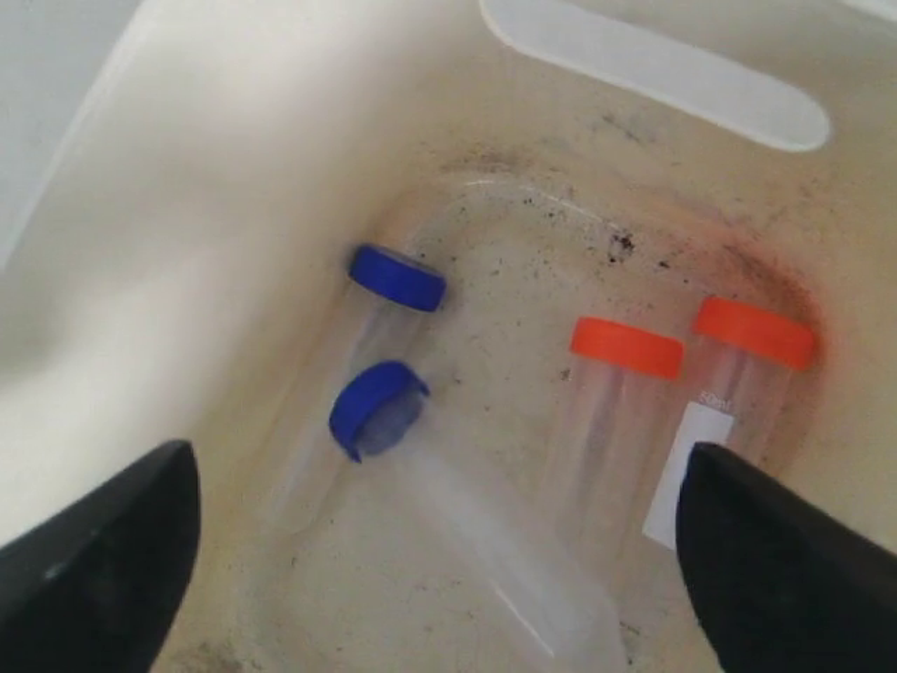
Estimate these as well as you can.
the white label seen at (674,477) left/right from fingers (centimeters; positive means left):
-3.6
